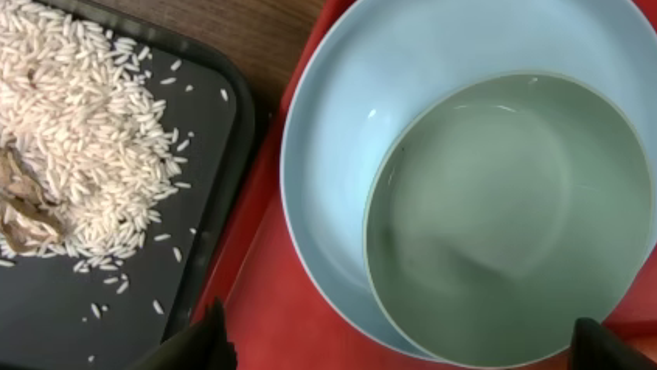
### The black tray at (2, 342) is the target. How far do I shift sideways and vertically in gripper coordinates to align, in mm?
left: 168 millimeters, then down: 87 millimeters

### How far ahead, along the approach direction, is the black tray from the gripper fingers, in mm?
84 millimeters

